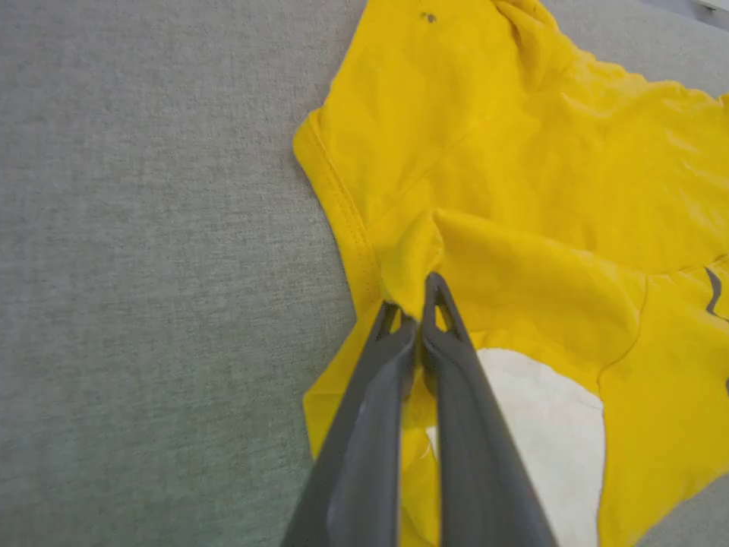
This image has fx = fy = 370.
The depth of the spot at (303, 113) exceeds that of the spot at (63, 489) by 4.7 centimeters.
The spot at (143, 67) appears at a camera distance of 14.4 centimeters.
The picture puts the spot at (697, 266) at a depth of 17.3 centimeters.
Of the spot at (487, 129) and the spot at (97, 161), the one in front from the camera's view is the spot at (97, 161).
From the lens, the spot at (717, 409) is about 14.8 centimeters away.
